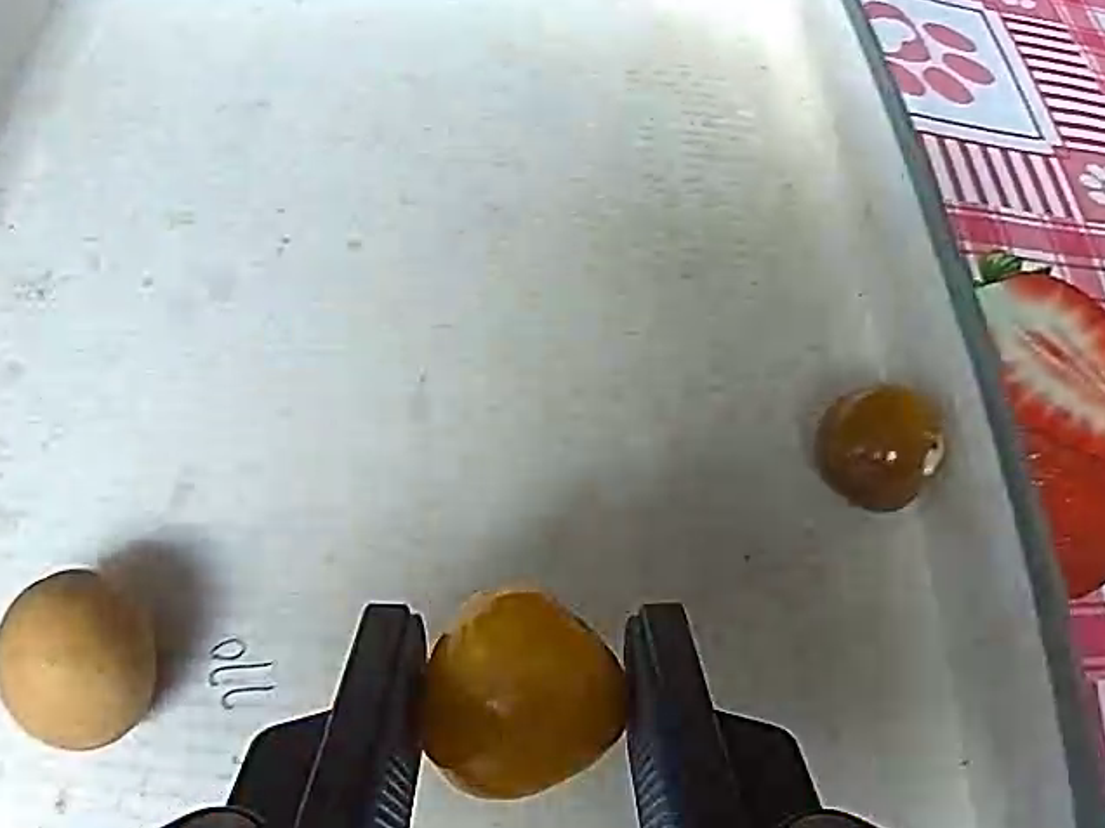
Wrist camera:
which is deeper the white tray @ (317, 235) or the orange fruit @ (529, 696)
The white tray is farther.

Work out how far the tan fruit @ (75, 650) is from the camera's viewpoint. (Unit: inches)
5.4 inches from the camera.

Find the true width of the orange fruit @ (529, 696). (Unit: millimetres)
About 22 millimetres, judging by the image.

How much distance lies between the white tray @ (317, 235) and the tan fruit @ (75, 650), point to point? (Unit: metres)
Approximately 0.106 metres.

